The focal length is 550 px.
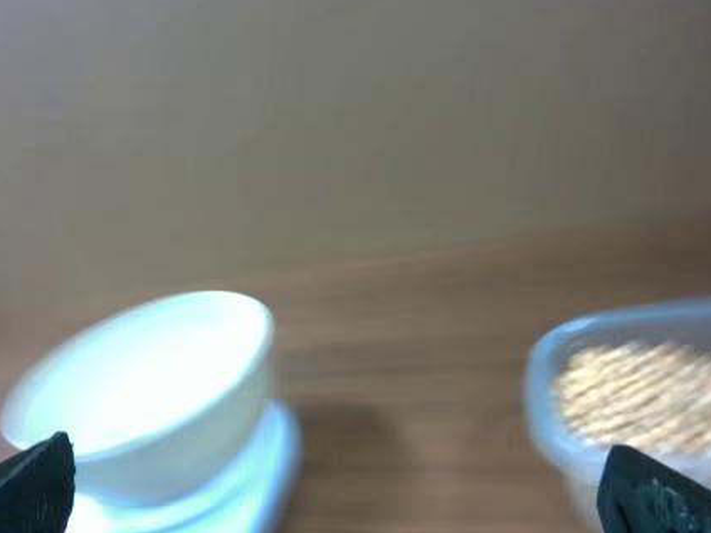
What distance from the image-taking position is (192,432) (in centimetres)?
28.4

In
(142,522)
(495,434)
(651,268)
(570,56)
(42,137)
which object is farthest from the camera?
(42,137)

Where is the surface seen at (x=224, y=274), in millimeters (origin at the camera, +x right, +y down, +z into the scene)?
(-174, 11, 718)

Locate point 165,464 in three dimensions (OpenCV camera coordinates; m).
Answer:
(-0.101, 0.105, 0.283)

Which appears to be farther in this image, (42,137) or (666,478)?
(42,137)

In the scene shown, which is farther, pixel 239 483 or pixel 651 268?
pixel 651 268

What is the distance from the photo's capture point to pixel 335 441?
384 millimetres

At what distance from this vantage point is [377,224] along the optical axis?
644 mm

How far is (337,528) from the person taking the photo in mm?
317

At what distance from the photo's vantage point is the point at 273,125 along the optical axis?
611mm

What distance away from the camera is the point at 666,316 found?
0.31 m

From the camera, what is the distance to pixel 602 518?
9.6 centimetres

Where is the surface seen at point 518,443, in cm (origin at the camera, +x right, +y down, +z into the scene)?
(10.2, 11.1, 34.3)

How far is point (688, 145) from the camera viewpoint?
21.34 inches

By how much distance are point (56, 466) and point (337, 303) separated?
0.49 meters

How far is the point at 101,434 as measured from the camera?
37.7 cm

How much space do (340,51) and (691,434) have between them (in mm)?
464

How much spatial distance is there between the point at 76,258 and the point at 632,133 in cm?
71.1

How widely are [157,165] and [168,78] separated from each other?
0.359 feet

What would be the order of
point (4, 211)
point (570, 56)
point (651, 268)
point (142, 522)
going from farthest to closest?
point (4, 211) > point (570, 56) > point (651, 268) > point (142, 522)

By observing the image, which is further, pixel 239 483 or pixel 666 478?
pixel 239 483

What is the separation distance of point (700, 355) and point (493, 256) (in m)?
0.29

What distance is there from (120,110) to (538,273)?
1.659 ft
